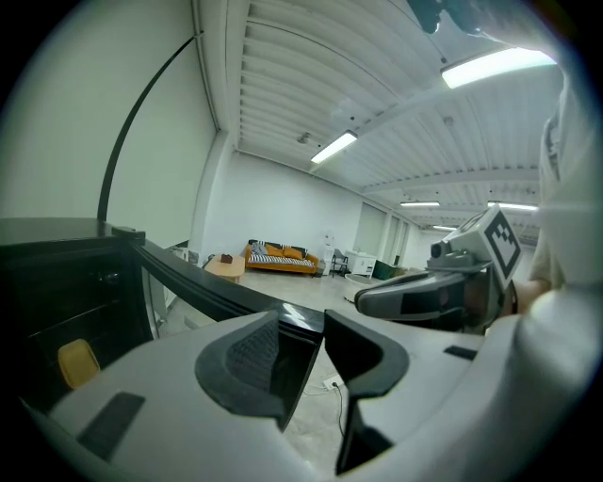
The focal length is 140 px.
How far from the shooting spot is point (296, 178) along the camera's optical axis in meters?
3.747

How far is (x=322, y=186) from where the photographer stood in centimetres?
407.5

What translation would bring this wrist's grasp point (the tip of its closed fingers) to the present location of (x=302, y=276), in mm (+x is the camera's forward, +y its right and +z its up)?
(3517, 59, -836)

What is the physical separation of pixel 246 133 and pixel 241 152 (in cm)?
67.1

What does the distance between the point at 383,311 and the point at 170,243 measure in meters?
2.168

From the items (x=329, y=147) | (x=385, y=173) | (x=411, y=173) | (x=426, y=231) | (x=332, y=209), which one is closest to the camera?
(x=329, y=147)

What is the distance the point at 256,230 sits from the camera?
3.567 metres

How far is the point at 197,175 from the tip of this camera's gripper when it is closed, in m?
2.629

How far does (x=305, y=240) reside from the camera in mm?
4116

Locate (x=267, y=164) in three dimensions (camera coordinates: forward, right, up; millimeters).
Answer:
(3401, -866, 2038)

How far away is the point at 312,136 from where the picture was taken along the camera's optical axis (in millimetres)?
2372

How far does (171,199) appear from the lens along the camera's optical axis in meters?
1.283

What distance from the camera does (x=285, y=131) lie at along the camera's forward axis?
235.6 cm

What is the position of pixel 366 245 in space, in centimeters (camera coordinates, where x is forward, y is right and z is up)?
(509.9, 252.1, -12.0)

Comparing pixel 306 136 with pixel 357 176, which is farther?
pixel 357 176

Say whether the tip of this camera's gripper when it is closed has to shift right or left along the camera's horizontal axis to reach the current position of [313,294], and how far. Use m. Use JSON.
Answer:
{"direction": "right", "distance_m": 0.245}

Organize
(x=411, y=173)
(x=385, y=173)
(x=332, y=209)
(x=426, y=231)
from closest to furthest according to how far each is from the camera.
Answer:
1. (x=411, y=173)
2. (x=385, y=173)
3. (x=332, y=209)
4. (x=426, y=231)

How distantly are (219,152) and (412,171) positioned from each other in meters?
3.992

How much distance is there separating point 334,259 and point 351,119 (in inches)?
145.46

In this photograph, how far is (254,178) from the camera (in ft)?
10.976

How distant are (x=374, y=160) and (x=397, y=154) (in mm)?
548

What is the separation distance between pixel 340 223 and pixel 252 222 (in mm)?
2701

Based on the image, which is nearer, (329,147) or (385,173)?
(329,147)

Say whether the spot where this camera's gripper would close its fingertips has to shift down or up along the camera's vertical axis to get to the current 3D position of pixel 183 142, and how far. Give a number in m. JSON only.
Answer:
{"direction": "up", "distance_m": 1.178}

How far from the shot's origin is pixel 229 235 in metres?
3.322

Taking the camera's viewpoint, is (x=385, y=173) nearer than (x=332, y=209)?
Yes

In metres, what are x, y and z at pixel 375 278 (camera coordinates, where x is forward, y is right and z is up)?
(4.908, 2.821, -1.361)
